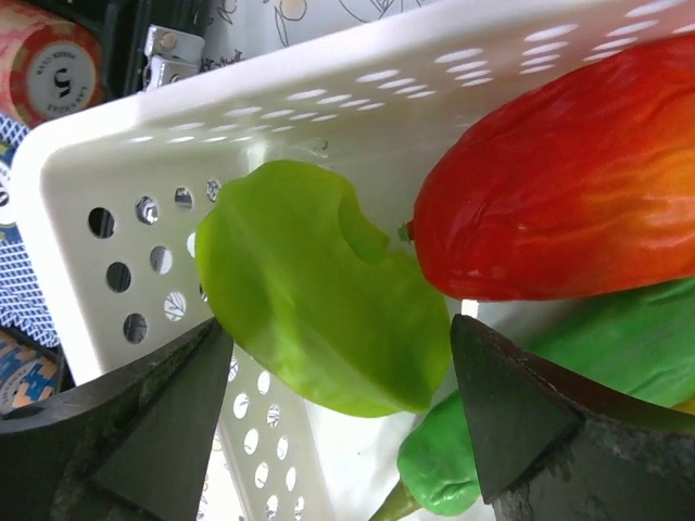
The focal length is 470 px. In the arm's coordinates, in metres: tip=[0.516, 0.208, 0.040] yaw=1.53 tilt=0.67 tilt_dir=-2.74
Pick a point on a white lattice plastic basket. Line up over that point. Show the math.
White lattice plastic basket: at (359, 125)
Going straight down, the gripper lands at: (340, 323)
Offset right in the image ~ 0.001 m
Offset up in the image ~ 0.060 m
Image right, in the arm's axes = (cos(yaw), sin(yaw)) = (cos(1.53), sin(1.53)) = (0.041, 0.999)
Image up, in the arm's axes = (-sin(yaw), cos(yaw)) = (-0.999, 0.041)
Move = offset right * image right + offset up * image up = 0.001 * (0.041, 0.999) + 0.060 * (-0.999, 0.041) = (-0.060, 0.003) m
Target = tip + move = (0.516, 0.208) + (-0.060, 0.003) = (0.456, 0.211) m
Length of the move = sqrt((-0.060)**2 + 0.003**2) = 0.060 m
Lined up before moving (within 0.02 m)? 0.060 >= 0.02, so no
